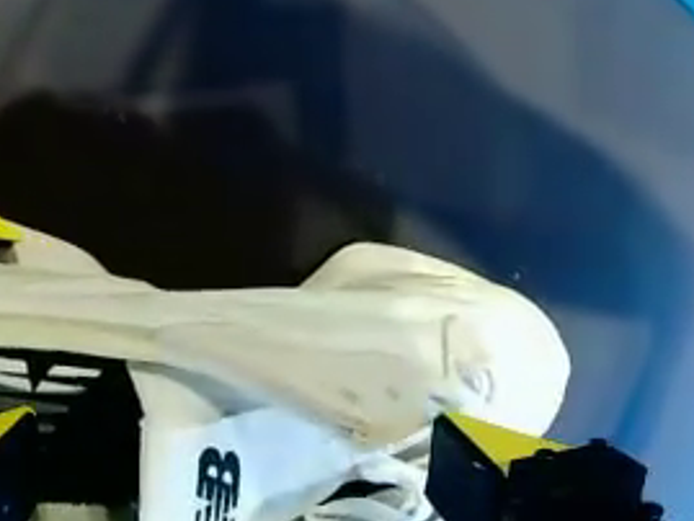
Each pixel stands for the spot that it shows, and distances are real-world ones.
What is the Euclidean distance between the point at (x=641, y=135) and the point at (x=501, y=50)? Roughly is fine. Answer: It's about 16 centimetres.
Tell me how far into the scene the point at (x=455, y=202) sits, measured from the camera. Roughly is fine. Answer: That's 25 centimetres.
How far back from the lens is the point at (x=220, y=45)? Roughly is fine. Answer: Estimated at 18 centimetres.
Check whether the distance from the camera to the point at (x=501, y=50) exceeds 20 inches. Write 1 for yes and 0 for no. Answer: 0
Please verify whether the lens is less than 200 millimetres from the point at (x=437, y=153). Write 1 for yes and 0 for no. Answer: 0
